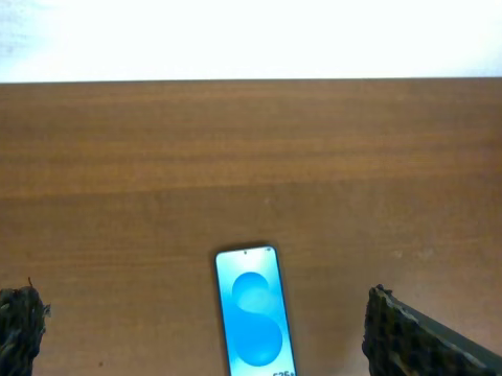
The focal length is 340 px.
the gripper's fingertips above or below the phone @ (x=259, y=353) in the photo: Above
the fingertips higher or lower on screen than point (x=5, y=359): Higher
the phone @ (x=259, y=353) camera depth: 38.2 cm
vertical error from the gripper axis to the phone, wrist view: Down 26.4 cm
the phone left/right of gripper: Right
